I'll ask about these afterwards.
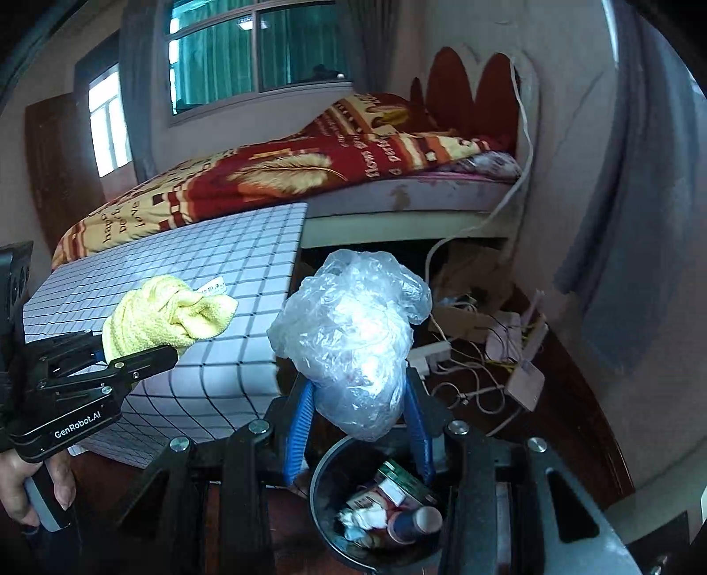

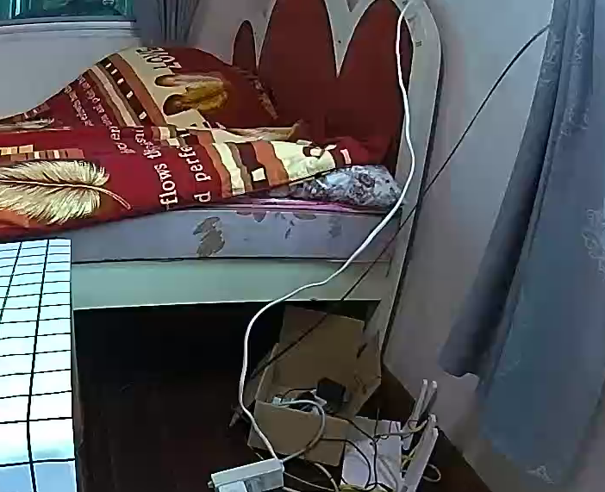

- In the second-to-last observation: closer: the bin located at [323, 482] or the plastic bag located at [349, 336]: the plastic bag
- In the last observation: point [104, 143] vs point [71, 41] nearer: point [104, 143]
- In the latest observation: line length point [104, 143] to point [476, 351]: 92.9 centimeters
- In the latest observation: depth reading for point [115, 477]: 87.1 centimeters
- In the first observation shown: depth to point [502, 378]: 69.6 centimeters
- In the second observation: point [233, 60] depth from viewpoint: 231.1 centimeters
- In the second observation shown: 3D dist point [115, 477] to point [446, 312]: 75.9 centimeters
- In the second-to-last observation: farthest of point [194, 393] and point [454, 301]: point [454, 301]
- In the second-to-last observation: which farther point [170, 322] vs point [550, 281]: point [550, 281]
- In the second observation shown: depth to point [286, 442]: 99.6 centimeters
